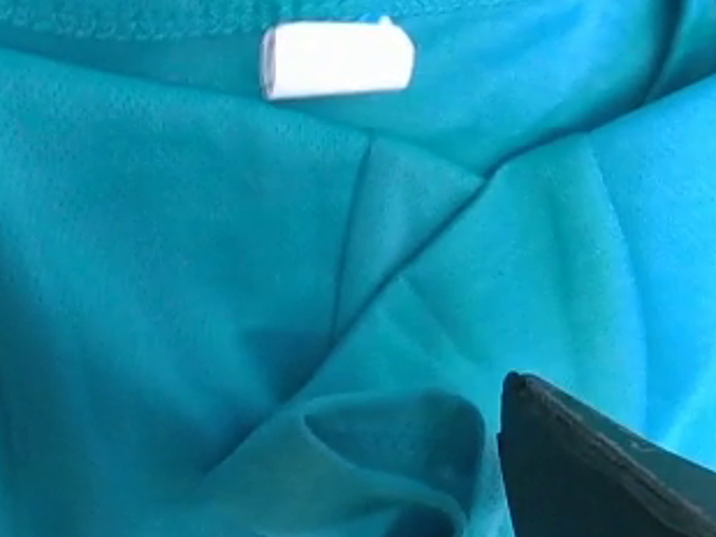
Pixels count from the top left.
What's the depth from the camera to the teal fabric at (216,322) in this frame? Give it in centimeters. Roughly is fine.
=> 16 centimeters
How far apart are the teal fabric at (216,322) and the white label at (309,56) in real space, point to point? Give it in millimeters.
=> 50 millimeters
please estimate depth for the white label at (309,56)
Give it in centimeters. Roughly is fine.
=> 16 centimeters
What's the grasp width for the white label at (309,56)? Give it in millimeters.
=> 13 millimeters
